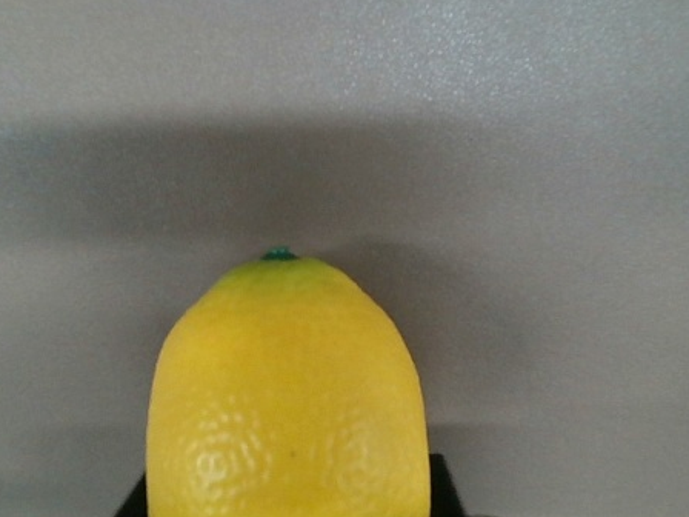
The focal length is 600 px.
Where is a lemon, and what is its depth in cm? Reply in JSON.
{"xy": [288, 462], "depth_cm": 10.4}
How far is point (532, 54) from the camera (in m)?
0.14
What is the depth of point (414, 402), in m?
0.12
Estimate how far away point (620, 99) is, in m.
0.14
